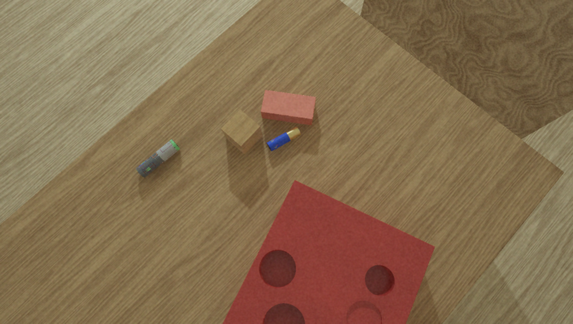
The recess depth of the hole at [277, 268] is 2.1 centimeters.
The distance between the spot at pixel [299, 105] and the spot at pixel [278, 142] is 6.2 centimeters.
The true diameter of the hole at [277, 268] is 4.3 centimeters.
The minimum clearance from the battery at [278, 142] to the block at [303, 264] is 6.5 centimeters.
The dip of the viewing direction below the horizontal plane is 74°.
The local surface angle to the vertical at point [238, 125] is 90°.
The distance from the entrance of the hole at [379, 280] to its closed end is 1.9 centimeters.
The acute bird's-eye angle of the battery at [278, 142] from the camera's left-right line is 30°.
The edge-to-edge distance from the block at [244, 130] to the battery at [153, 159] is 6.7 centimeters.
